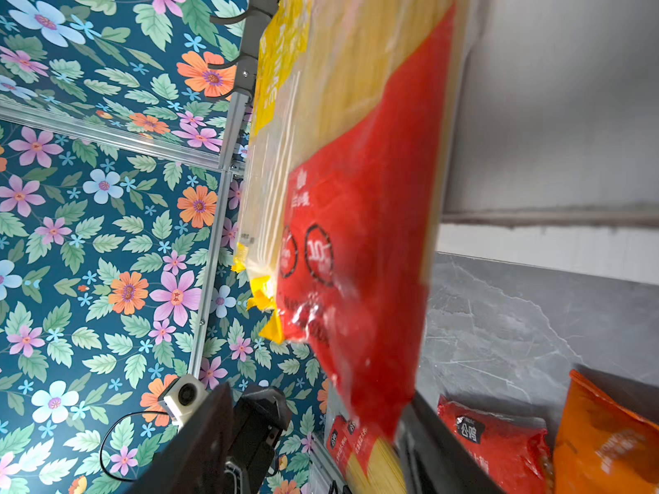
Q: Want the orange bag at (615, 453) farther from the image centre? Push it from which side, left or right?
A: left
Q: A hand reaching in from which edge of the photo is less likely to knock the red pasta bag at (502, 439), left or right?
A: left
